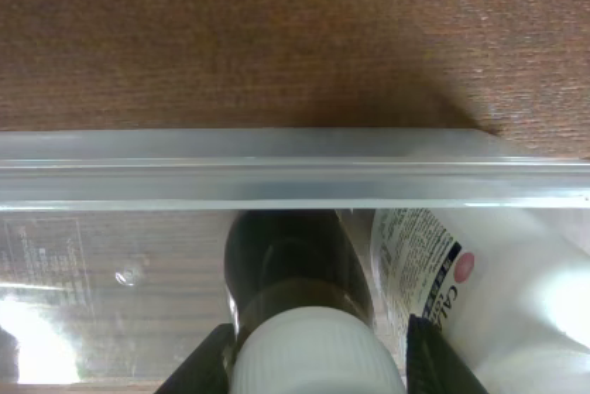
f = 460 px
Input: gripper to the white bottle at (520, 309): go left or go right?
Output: Right, as far as I can tell.
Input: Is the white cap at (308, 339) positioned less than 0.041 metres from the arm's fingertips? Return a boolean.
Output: true
